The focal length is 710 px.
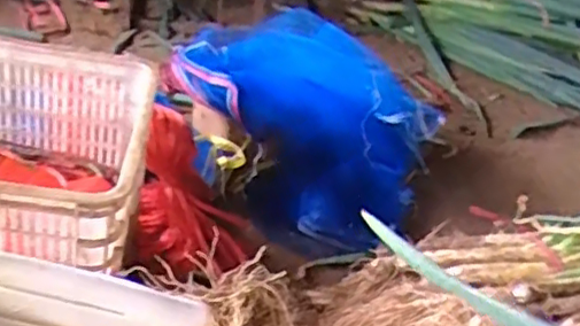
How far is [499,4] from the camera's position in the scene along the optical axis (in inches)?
73.03

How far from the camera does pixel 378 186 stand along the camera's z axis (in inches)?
46.15

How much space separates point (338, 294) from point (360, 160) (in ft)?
0.882

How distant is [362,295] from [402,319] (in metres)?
0.084

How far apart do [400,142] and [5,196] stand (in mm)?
653

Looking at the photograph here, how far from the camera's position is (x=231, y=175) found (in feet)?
3.861

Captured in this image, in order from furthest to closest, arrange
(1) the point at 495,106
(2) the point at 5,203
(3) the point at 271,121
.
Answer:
(1) the point at 495,106, (3) the point at 271,121, (2) the point at 5,203

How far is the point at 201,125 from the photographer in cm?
132.9

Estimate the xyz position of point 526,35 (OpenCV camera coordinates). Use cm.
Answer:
(63.0, -34.1, 190.8)

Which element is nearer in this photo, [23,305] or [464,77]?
[23,305]

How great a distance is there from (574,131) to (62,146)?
1162 millimetres

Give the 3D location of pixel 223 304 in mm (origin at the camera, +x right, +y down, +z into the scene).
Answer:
(-55, 118, 584)

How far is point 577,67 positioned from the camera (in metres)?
1.716

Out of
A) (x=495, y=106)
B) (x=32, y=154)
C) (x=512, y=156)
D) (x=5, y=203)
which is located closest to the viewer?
(x=5, y=203)

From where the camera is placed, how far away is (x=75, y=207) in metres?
0.723

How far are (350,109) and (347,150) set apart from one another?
0.065 meters

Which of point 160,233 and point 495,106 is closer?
point 160,233

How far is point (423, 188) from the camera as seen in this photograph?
1.431 metres

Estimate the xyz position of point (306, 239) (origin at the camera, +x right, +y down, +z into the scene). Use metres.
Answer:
(0.026, 0.124, 1.151)

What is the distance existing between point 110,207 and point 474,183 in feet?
2.981

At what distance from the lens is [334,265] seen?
3.576 ft

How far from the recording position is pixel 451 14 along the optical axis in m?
1.847

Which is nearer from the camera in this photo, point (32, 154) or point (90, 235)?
point (90, 235)
